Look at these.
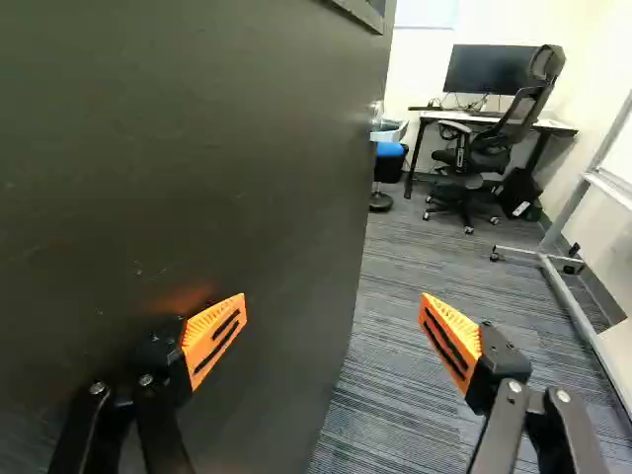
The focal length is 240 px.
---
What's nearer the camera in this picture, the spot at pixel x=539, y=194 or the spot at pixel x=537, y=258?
The spot at pixel x=537, y=258

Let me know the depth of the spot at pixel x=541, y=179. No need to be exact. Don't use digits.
Two hundred twenty centimetres

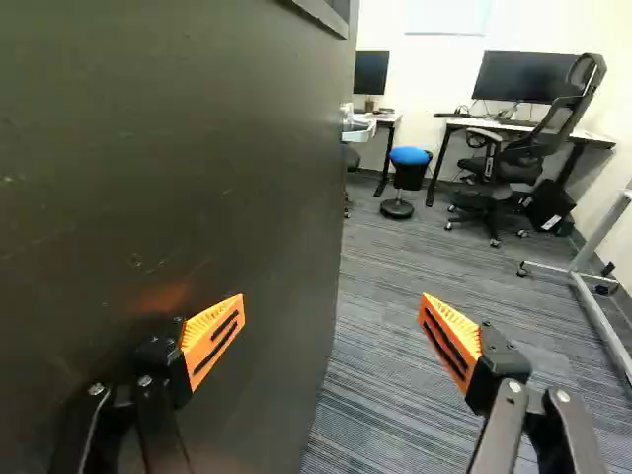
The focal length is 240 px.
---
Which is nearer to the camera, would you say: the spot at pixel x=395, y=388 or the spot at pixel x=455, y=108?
The spot at pixel x=395, y=388

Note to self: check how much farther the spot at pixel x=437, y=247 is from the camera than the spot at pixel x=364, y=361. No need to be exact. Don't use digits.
Seventy-six centimetres

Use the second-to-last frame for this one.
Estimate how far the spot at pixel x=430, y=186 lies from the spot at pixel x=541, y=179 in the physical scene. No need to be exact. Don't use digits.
One hundred centimetres

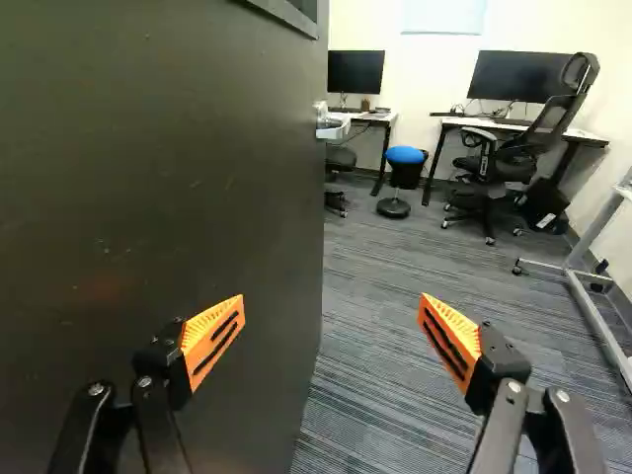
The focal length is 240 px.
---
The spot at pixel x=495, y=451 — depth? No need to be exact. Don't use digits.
Eight centimetres

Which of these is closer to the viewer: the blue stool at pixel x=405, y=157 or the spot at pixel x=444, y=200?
The blue stool at pixel x=405, y=157

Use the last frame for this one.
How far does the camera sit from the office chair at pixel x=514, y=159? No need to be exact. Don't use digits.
One hundred sixty-eight centimetres

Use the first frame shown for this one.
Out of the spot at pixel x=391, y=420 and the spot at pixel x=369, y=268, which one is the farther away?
The spot at pixel x=369, y=268

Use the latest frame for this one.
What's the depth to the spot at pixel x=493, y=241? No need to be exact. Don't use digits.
One hundred eighty-seven centimetres

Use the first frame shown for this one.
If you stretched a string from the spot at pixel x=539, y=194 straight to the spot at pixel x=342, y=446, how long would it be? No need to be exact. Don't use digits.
Two hundred forty-seven centimetres

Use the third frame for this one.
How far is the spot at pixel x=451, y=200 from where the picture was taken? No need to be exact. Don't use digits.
Two hundred forty-two centimetres

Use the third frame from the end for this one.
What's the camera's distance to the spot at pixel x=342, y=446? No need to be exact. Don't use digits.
Eighty-four centimetres

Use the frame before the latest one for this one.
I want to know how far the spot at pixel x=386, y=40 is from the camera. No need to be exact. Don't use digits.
Two hundred thirty-seven centimetres

